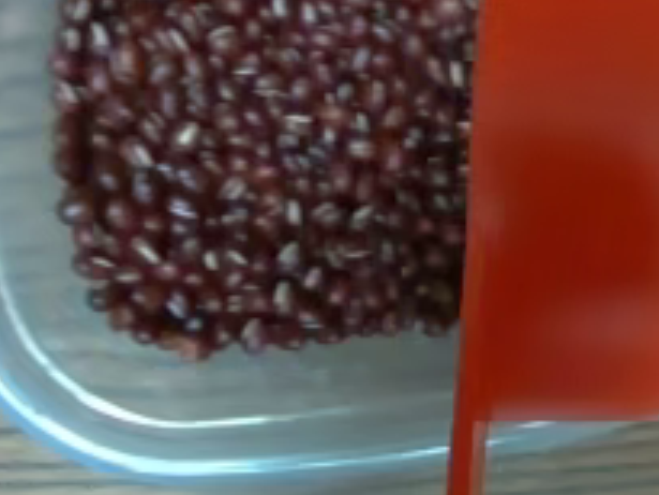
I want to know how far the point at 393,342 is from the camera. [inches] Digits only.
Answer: 10.1
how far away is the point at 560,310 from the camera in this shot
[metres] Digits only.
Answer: 0.101
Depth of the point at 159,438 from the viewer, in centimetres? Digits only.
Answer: 18.7
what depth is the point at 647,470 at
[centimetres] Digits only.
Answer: 25.7
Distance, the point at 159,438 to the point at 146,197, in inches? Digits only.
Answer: 2.2
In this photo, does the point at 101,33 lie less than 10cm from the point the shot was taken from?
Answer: no
